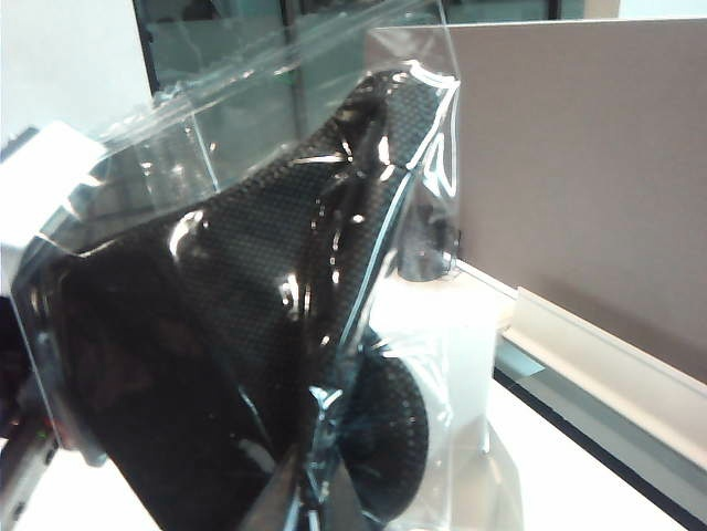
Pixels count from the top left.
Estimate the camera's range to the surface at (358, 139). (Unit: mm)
100 millimeters, roughly.
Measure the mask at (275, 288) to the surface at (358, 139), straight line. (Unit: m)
0.034 meters
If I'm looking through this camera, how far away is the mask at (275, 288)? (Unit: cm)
Its depth is about 9.6 centimeters.
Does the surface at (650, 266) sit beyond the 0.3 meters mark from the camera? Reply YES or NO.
YES
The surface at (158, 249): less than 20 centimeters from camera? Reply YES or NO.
YES
